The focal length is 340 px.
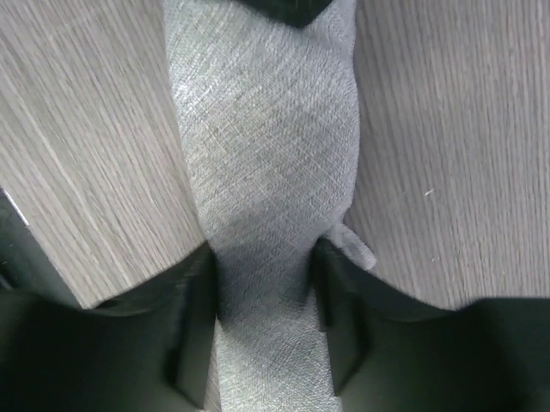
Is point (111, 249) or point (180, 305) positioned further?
point (111, 249)

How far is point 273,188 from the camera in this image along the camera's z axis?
0.116 metres

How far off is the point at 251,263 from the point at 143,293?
4.9 centimetres

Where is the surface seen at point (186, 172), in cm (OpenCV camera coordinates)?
(-3.8, -1.4, 14.1)

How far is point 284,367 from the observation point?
0.135m

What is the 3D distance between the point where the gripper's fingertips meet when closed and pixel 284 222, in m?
0.031

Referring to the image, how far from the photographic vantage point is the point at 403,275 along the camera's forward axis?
0.524 feet

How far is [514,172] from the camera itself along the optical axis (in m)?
0.141

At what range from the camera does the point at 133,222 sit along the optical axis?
5.87 inches

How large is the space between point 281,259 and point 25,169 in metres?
0.114

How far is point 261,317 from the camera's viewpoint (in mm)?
130

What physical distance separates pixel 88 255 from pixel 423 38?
0.550ft

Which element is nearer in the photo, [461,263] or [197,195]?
[197,195]

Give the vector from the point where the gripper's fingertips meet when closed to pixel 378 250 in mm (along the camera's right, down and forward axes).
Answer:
(50, 3, 5)

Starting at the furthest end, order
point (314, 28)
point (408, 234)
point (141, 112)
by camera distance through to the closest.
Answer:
point (408, 234) → point (141, 112) → point (314, 28)

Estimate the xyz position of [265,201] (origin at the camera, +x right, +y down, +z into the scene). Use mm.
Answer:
(-4, -2, 118)

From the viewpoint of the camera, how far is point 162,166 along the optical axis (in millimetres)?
140

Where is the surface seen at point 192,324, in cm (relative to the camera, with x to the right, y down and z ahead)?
(-2.3, 3.3, 9.2)

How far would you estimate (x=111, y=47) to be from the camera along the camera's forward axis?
4.84 inches

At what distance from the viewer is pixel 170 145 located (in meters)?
0.136

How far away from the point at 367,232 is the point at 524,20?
98 mm

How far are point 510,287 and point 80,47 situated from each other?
21.5 cm

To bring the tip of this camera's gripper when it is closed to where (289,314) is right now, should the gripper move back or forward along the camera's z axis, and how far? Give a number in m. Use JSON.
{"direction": "back", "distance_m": 0.018}

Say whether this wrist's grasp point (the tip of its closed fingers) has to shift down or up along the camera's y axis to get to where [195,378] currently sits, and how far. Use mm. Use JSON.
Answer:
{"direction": "down", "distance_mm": 32}

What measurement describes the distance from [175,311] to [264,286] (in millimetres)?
53

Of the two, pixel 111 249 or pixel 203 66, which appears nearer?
pixel 203 66

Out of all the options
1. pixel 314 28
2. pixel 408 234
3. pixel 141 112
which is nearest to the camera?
pixel 314 28
